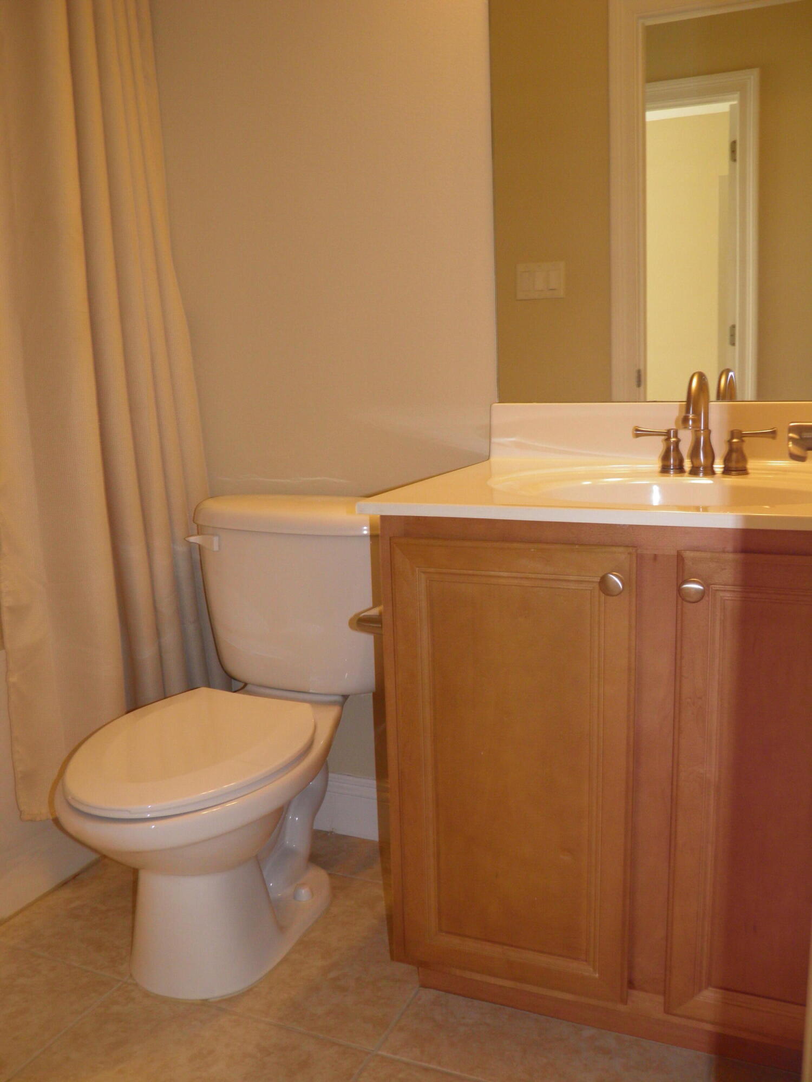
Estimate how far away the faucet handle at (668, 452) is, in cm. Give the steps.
Opposite edges: (633, 437), (679, 437)
True size ≈ 7.3 cm
Size in pixels = 679 - 633 = 46 px
Focal length ≈ 940 px
Distance = focal length × true size / size in pixels = 940 × 7.3 / 46 = 149.2 cm
